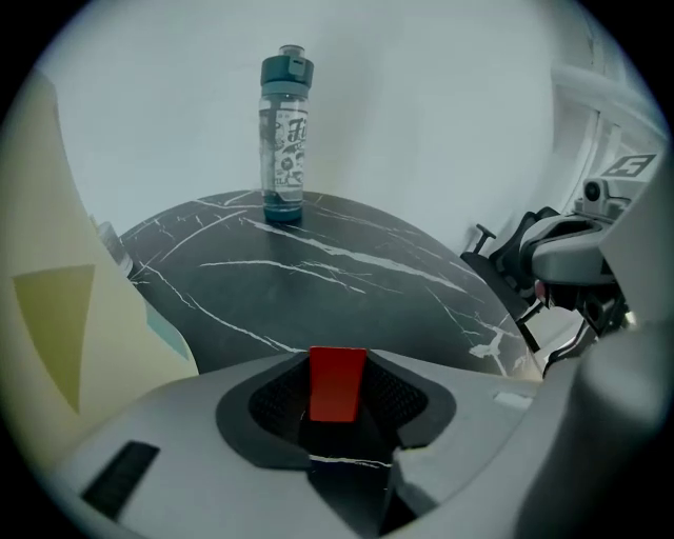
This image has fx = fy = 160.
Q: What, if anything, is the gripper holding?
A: The gripper is holding a red block between its jaws.
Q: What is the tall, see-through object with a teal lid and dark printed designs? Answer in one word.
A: Bottle
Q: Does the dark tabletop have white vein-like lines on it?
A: Yes, the dark tabletop has white vein-like lines across it.
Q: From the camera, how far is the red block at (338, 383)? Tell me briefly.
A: Close to 0.09 meters.
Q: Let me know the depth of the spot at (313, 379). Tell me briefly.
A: The camera is 0.09 meters from the spot at (313, 379).
